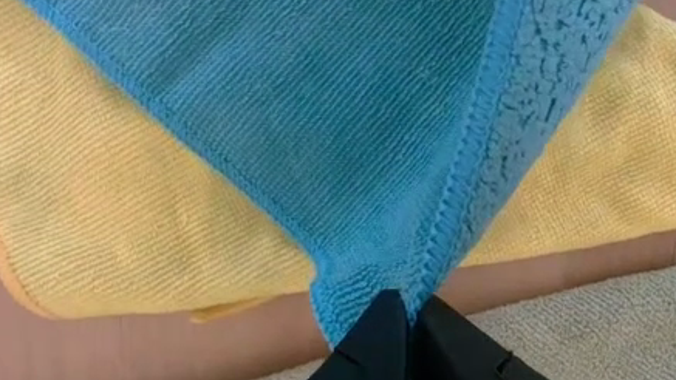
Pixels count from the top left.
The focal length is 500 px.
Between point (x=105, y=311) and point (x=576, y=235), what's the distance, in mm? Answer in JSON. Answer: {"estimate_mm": 171}
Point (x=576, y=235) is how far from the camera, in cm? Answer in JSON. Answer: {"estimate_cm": 17.9}
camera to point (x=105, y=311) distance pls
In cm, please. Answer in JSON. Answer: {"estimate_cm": 17.7}
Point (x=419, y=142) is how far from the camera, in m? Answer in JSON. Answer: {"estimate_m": 0.158}
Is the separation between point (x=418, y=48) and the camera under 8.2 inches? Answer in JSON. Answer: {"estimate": true}
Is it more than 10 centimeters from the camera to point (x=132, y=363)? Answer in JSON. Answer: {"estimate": true}
